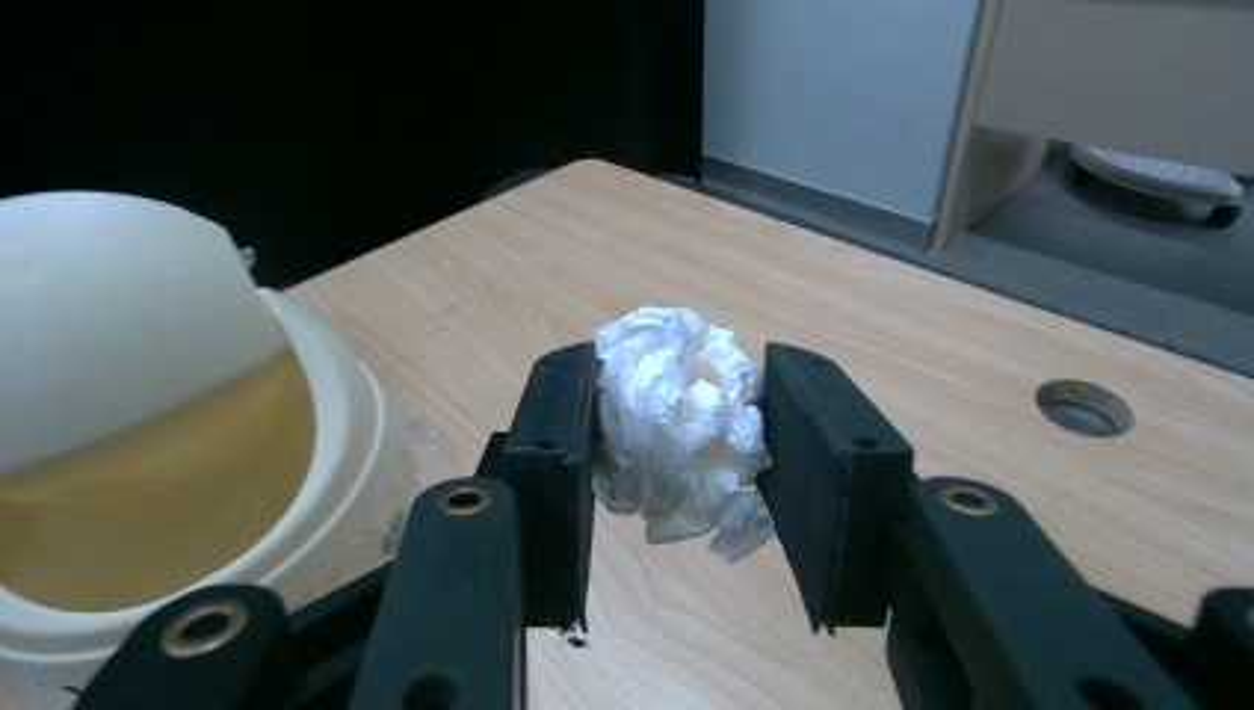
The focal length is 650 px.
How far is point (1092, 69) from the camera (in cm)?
115.5
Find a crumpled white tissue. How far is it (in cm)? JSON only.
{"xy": [681, 412], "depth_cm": 9.3}
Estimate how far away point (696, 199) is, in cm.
63.1
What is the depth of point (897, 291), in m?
0.48
